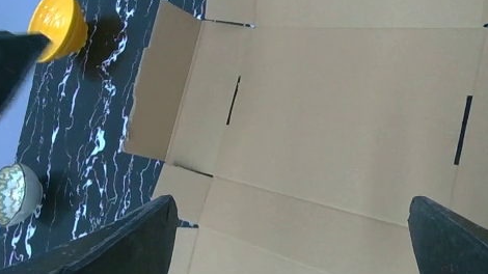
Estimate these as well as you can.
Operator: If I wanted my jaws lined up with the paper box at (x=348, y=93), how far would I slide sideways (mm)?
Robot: 54 millimetres to the right.
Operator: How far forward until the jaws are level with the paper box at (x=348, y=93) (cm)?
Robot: 21.8 centimetres.
